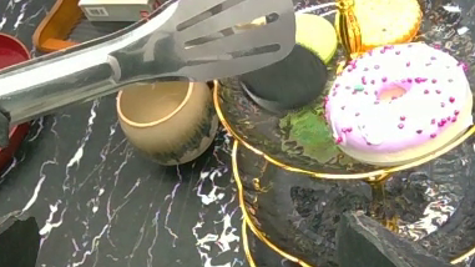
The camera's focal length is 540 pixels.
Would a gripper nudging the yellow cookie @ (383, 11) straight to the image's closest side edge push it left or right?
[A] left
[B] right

[B] right

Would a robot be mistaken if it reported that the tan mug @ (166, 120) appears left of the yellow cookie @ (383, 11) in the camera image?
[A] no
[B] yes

[A] no

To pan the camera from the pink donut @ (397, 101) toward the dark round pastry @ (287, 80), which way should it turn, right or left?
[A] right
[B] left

[B] left

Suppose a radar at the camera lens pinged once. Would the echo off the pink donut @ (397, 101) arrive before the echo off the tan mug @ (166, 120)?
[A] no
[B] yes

[B] yes

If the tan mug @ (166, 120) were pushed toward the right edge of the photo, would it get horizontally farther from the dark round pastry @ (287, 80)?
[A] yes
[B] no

[B] no

